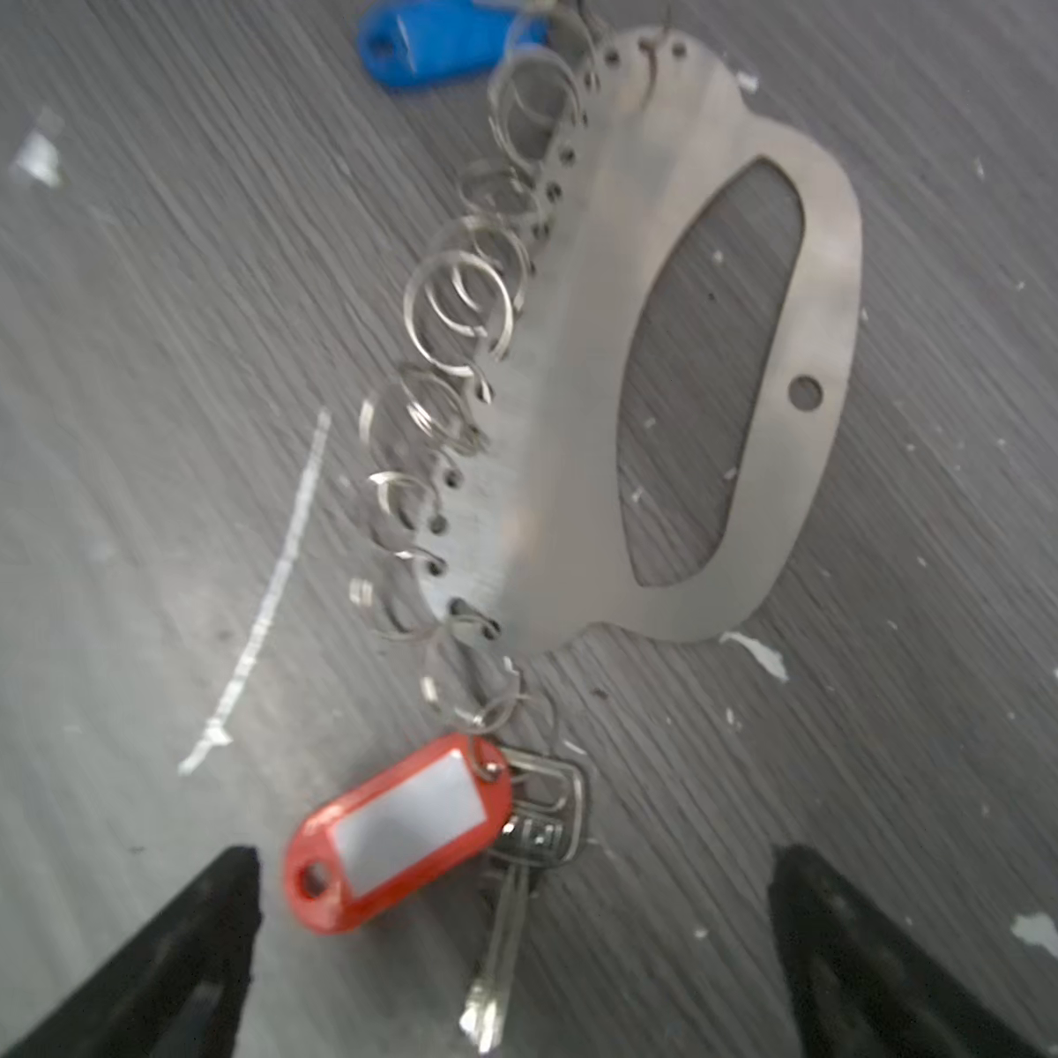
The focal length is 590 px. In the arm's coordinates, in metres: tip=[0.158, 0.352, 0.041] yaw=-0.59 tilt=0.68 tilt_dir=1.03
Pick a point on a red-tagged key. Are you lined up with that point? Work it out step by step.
Red-tagged key: at (393, 834)
Going straight down, the gripper lands at: (519, 825)
Offset right in the picture ≈ -0.025 m
Offset up in the picture ≈ 0.000 m
Picture right, in the arm's axes = (cos(yaw), sin(yaw)) = (cos(-0.59), sin(-0.59)) = (0.831, -0.556)
Picture up, in the arm's axes = (-sin(yaw), cos(yaw)) = (0.556, 0.831)
Move = offset right × picture right + offset up × picture up = -0.025 × (0.831, -0.556) + 0.000 × (0.556, 0.831) = (-0.021, 0.014) m
New position = tip + move = (0.158, 0.352) + (-0.021, 0.014) = (0.137, 0.366) m
Distance to move = √((-0.021)² + 0.014²) = 0.025 m
Lined up (within 0.02 m)? 0.025 ≥ 0.02, so no
